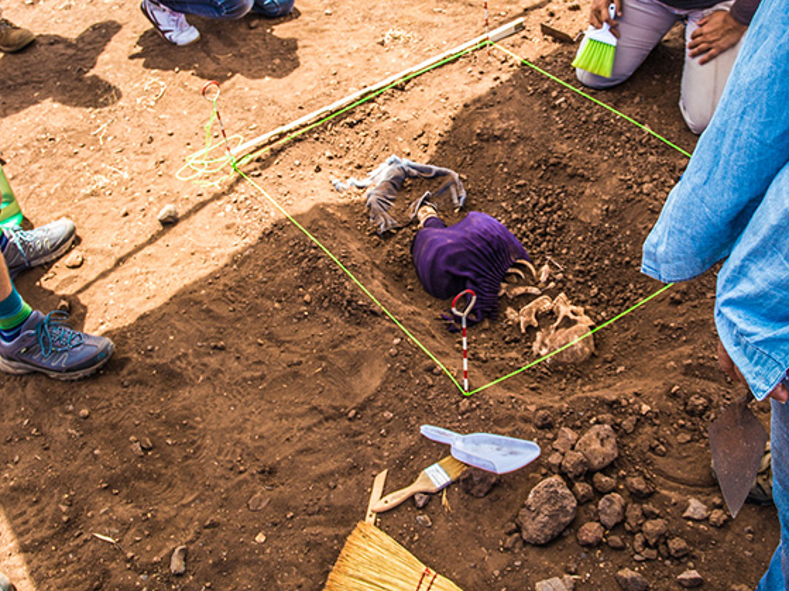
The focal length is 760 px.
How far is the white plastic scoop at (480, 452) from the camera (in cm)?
240.8
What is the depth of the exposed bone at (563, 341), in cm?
293.8
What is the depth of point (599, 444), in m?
2.430
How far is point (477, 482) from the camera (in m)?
2.410
